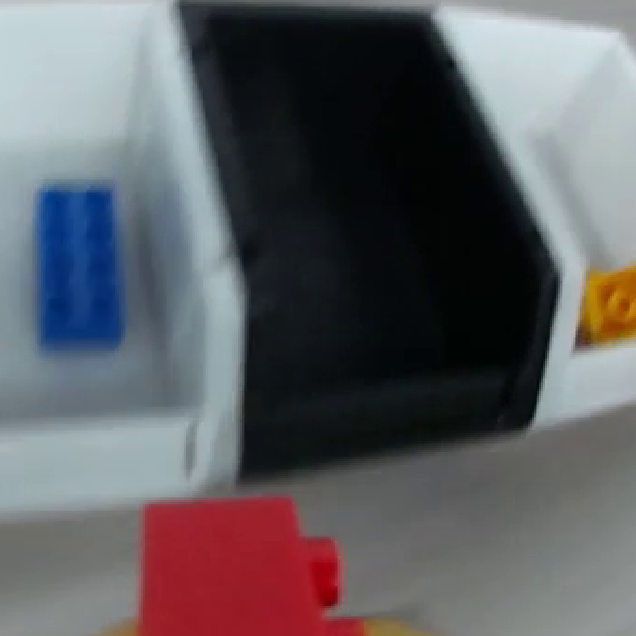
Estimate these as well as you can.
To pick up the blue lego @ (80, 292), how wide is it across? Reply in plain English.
I'd estimate 31 millimetres.
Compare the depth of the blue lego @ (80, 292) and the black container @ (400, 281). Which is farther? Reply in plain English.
The black container is further away.
